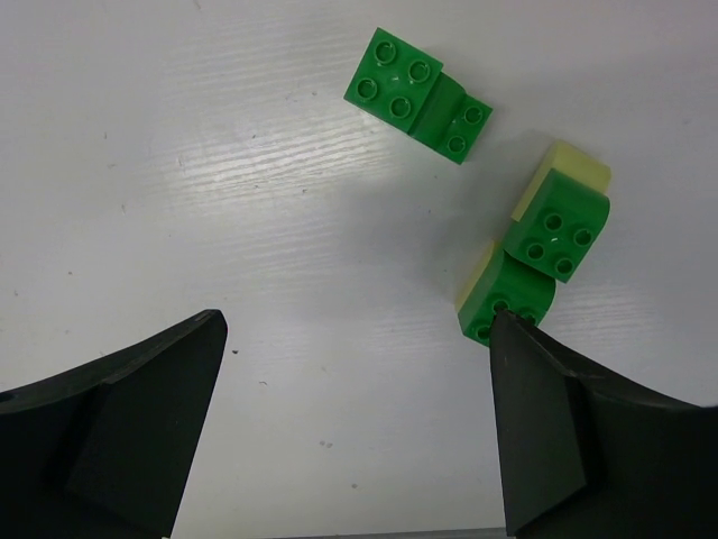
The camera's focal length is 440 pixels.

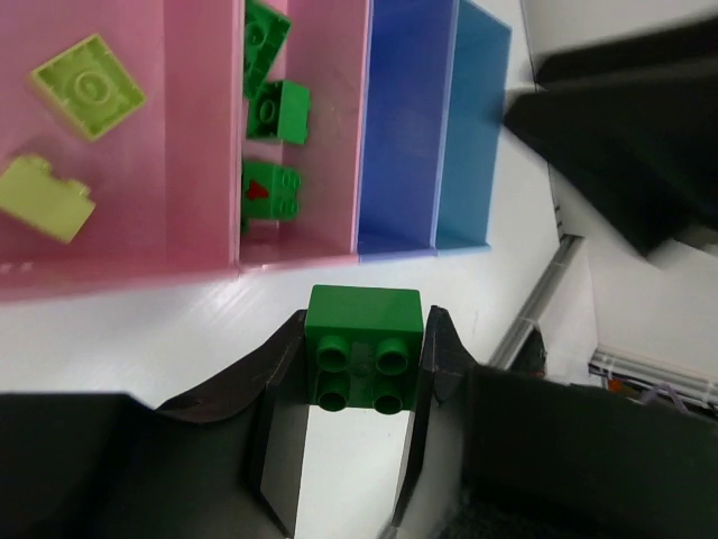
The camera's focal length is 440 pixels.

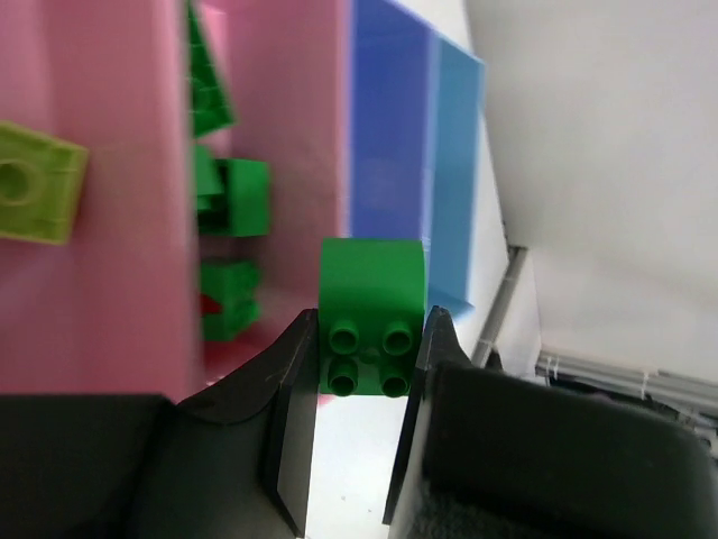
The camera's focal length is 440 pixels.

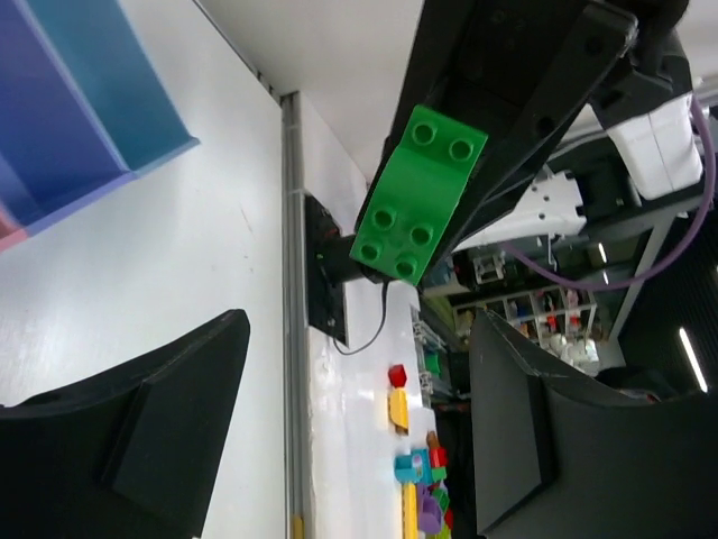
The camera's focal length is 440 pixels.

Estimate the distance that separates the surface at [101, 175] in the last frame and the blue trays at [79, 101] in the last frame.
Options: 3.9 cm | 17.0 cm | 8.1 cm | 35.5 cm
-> 3.9 cm
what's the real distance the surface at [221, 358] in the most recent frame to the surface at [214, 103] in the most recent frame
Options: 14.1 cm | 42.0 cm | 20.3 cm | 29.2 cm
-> 42.0 cm
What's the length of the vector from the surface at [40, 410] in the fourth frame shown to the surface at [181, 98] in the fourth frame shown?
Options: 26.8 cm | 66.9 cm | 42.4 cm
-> 42.4 cm
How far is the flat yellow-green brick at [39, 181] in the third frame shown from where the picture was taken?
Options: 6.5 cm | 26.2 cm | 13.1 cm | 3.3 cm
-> 13.1 cm
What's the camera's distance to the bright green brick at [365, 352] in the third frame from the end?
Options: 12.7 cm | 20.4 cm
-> 12.7 cm
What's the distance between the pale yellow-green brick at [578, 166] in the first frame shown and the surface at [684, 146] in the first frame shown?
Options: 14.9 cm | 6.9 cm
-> 6.9 cm
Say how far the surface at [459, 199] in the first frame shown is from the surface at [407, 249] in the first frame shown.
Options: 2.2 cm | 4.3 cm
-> 4.3 cm
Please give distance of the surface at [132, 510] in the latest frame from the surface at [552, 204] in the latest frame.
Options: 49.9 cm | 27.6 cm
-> 49.9 cm
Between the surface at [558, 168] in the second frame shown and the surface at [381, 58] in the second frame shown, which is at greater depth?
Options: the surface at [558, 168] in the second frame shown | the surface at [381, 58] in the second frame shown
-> the surface at [381, 58] in the second frame shown
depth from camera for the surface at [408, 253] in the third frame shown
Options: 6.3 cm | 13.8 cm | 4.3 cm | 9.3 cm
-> 13.8 cm
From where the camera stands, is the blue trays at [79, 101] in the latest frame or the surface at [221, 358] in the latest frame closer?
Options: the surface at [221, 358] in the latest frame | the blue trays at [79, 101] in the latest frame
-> the surface at [221, 358] in the latest frame
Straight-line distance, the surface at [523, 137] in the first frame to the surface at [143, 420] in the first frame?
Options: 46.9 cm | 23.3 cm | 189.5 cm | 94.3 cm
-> 23.3 cm
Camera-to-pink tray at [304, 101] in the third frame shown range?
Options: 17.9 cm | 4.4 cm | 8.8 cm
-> 17.9 cm
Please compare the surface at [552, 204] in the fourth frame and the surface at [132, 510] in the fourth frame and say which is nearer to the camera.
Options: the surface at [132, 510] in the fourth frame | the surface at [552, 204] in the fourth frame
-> the surface at [132, 510] in the fourth frame
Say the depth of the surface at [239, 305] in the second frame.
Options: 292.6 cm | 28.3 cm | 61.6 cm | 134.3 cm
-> 28.3 cm
